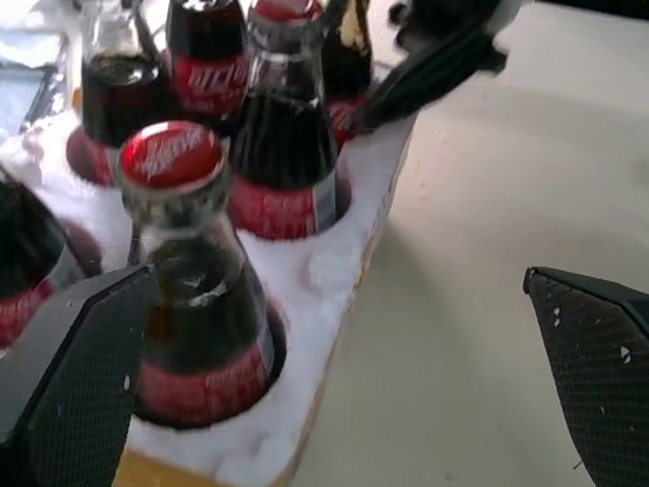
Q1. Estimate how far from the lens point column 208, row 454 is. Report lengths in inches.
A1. 6.3 inches

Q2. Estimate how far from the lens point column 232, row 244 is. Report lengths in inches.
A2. 5.8 inches

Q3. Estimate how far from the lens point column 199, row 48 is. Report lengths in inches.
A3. 10.6 inches

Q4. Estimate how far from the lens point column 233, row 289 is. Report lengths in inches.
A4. 5.9 inches

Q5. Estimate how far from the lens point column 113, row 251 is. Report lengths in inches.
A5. 8.4 inches

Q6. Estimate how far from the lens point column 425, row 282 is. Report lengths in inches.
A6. 12.8 inches

